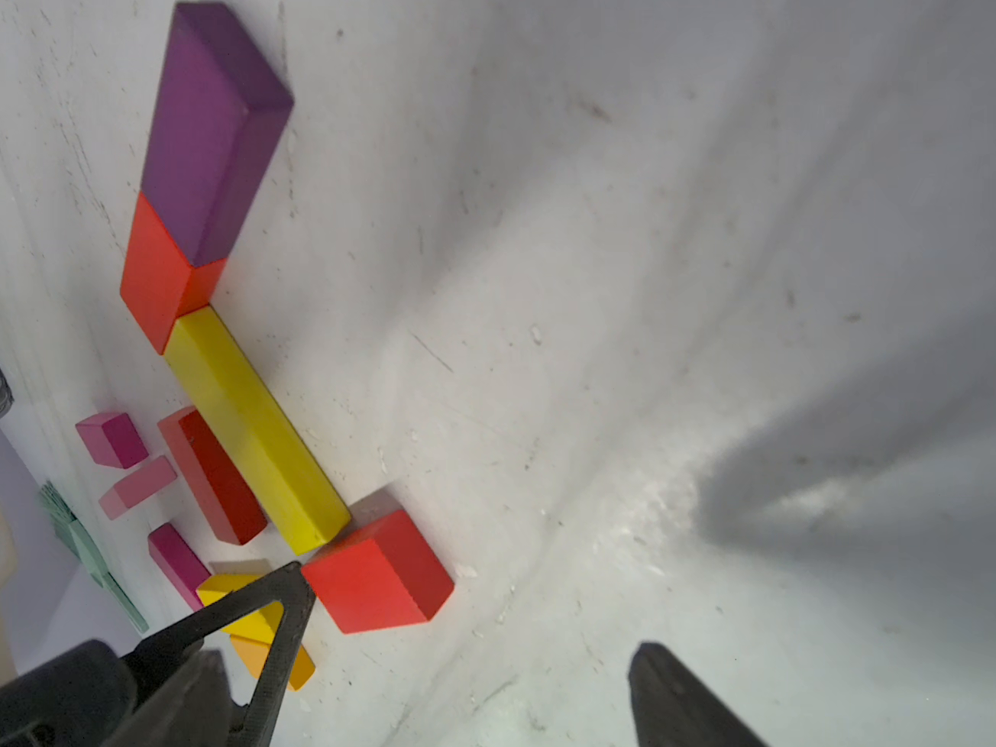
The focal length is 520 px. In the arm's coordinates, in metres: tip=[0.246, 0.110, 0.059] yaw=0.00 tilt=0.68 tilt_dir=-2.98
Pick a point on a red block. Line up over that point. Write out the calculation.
Red block: pixel (380, 581)
Spot straight below the gripper: (551, 516)
Gap right in the image ≈ -0.044 m
Gap up in the image ≈ -0.042 m
Image right, in the arm's axes = (cos(yaw), sin(yaw)) = (cos(0.00), sin(0.00)) = (1.000, 0.000)
Image up, in the arm's axes = (-sin(yaw), cos(yaw)) = (0.000, 1.000)
Move = gap right * image right + gap up * image up = -0.044 * (1.000, 0.000) + (-0.042) * (0.000, 1.000) = (-0.044, -0.042) m
Target = tip + move = (0.246, 0.110) + (-0.044, -0.042) = (0.202, 0.068) m
Distance to move = sqrt((-0.044)^2 + (-0.042)^2) = 0.061 m
Lined up to begin with (within 0.02 m)? 0.061 >= 0.02, so no
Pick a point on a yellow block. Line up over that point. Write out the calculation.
Yellow block: pixel (289, 483)
Spot straight below the gripper: (551, 516)
Gap right in the image ≈ -0.087 m
Gap up in the image ≈ -0.029 m (measured in the arm's xy plane; from this camera angle, the point appears above the landing spot)
Image right, in the arm's axes = (cos(yaw), sin(yaw)) = (cos(0.00), sin(0.00)) = (1.000, 0.000)
Image up, in the arm's axes = (-sin(yaw), cos(yaw)) = (0.000, 1.000)
Move = gap right * image right + gap up * image up = -0.087 * (1.000, 0.000) + (-0.029) * (0.000, 1.000) = (-0.087, -0.029) m
Target = tip + move = (0.246, 0.110) + (-0.087, -0.029) = (0.159, 0.081) m
Distance to move = sqrt((-0.087)^2 + (-0.029)^2) = 0.092 m
Lined up to begin with (within 0.02 m)? 0.092 >= 0.02, so no
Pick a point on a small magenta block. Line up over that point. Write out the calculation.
Small magenta block: pixel (110, 435)
Spot straight below the gripper: (551, 516)
Gap right in the image ≈ -0.257 m
Gap up in the image ≈ -0.091 m (measured in the arm's xy plane; from this camera angle, the point appears above the landing spot)
Image right, in the arm's axes = (cos(yaw), sin(yaw)) = (cos(0.00), sin(0.00)) = (1.000, 0.000)
Image up, in the arm's axes = (-sin(yaw), cos(yaw)) = (0.000, 1.000)
Move = gap right * image right + gap up * image up = -0.257 * (1.000, 0.000) + (-0.091) * (0.000, 1.000) = (-0.257, -0.091) m
Target = tip + move = (0.246, 0.110) + (-0.257, -0.091) = (-0.011, 0.019) m
Distance to move = sqrt((-0.257)^2 + (-0.091)^2) = 0.273 m
Lined up to begin with (within 0.02 m)? 0.273 >= 0.02, so no
